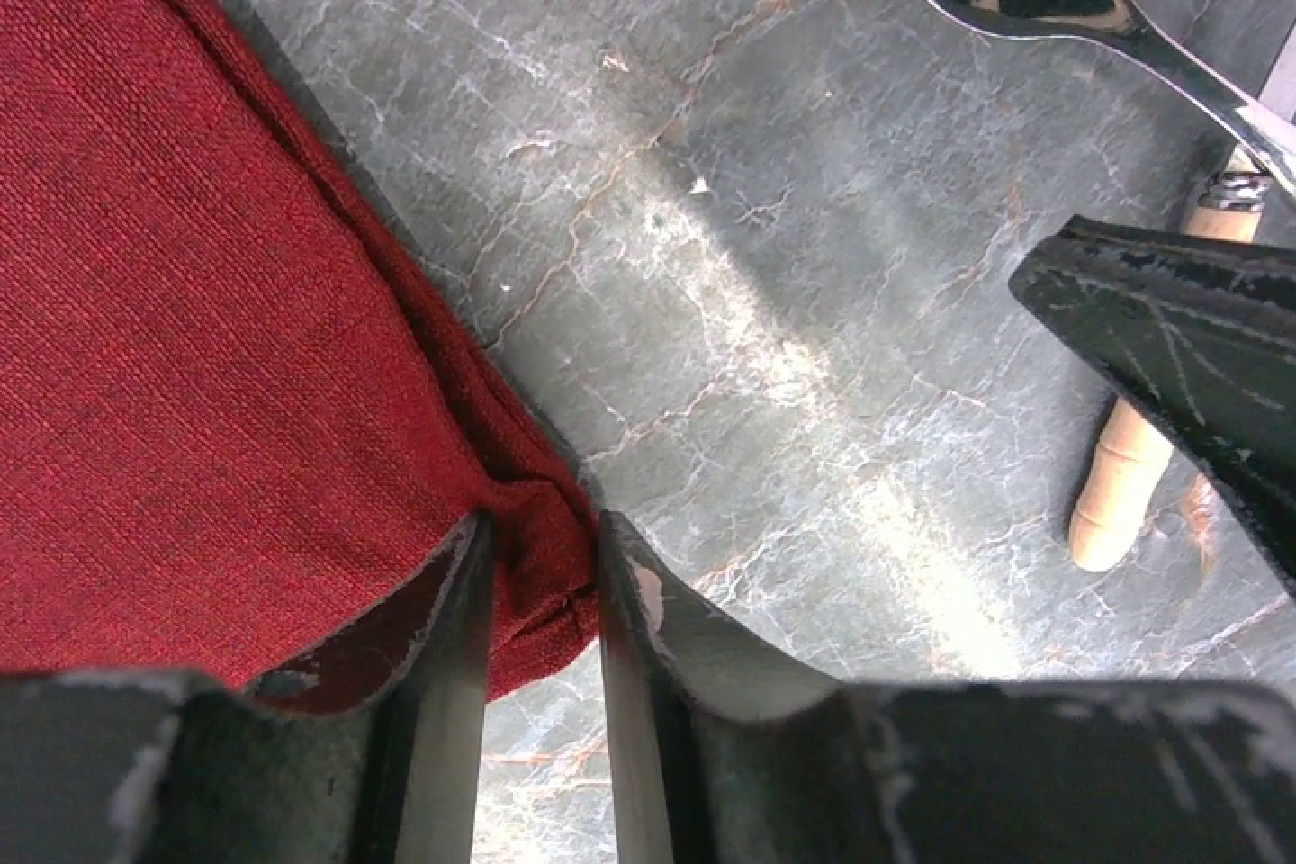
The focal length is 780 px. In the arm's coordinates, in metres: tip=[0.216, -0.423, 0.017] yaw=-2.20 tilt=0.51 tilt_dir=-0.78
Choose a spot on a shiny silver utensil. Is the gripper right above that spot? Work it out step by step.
Shiny silver utensil: pixel (1253, 126)
Going straight down, the gripper lands at: (542, 531)
Gap right in the picture ≈ 0.117 m
Gap up in the picture ≈ 0.072 m
Picture right, in the arm's axes = (cos(yaw), sin(yaw)) = (cos(-2.20), sin(-2.20)) = (-0.589, -0.808)
Picture up, in the arm's axes = (-sin(yaw), cos(yaw)) = (0.808, -0.589)
Move = gap right · picture right + gap up · picture up = 0.117 · (-0.589, -0.808) + 0.072 · (0.808, -0.589) = (-0.011, -0.137) m
Goal = tip + move = (0.216, -0.423) + (-0.011, -0.137) = (0.205, -0.560) m
Distance to move = √((-0.011)² + (-0.137)²) = 0.137 m
Lined up (within 0.02 m)? 0.137 ≥ 0.02, so no
